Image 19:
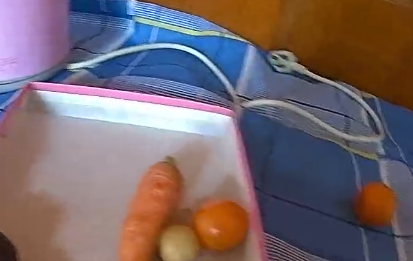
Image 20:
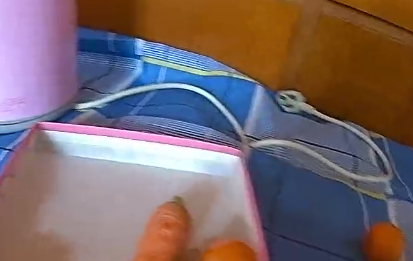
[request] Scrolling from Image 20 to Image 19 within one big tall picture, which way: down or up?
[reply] down
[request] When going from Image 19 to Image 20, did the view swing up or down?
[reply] up
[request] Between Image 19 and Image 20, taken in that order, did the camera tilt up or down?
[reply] up
